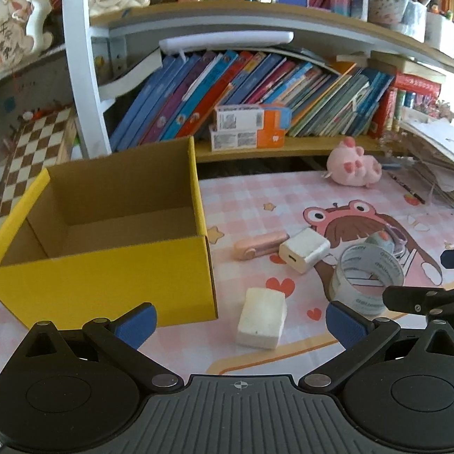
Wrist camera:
- If a spotlight sweeping sideways lit the white block seen at (263,314) first and then the pink plush toy, which way was it moving, left or right?
= right
- If the camera photo were rotated 360 degrees, which side of the white block seen at (263,314) would the round tape roll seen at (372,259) appear on: right or left?
= right
- Does the white block seen at (263,314) fall short of being as far from the camera as the pink plush toy?
= yes
- Cropping in from just one edge, from which edge, bottom or top, would the white block seen at (263,314) survive longer than the pink plush toy?
= top
- Suppose the photo is turned upside down. Does the round tape roll end up nearer the top than the pink plush toy?
= yes
